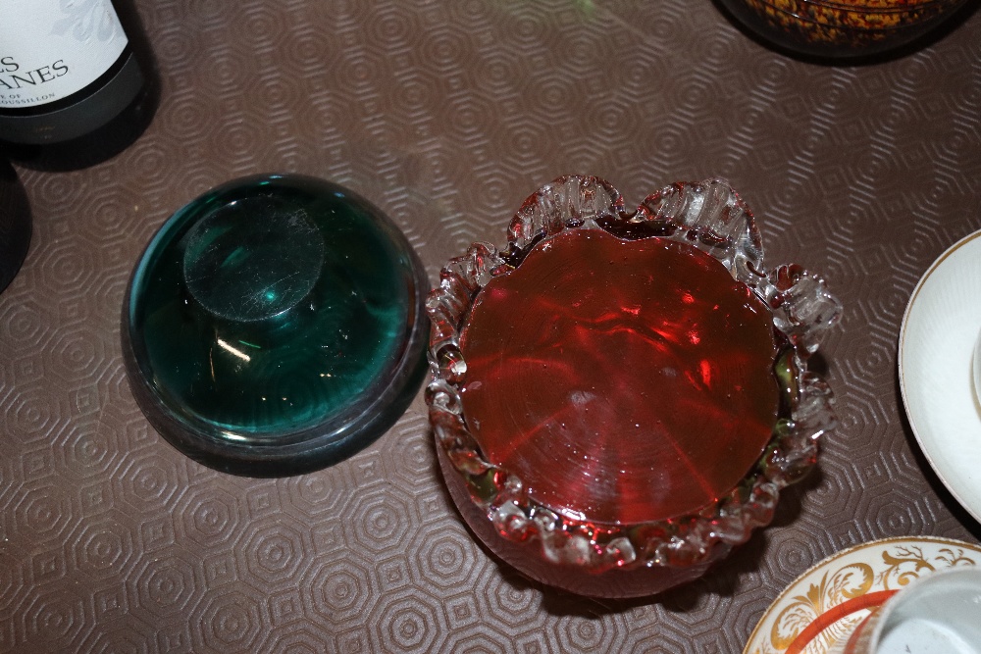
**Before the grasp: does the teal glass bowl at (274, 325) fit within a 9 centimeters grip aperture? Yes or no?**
no

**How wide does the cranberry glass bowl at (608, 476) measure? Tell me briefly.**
It's about 15.9 centimeters across.

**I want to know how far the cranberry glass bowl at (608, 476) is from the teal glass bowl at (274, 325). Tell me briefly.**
Roughly 14.8 centimeters.

